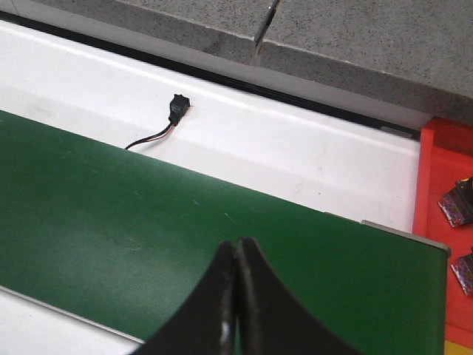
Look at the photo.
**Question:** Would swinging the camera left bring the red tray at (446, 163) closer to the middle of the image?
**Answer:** no

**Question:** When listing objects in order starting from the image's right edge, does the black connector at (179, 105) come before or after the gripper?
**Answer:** after

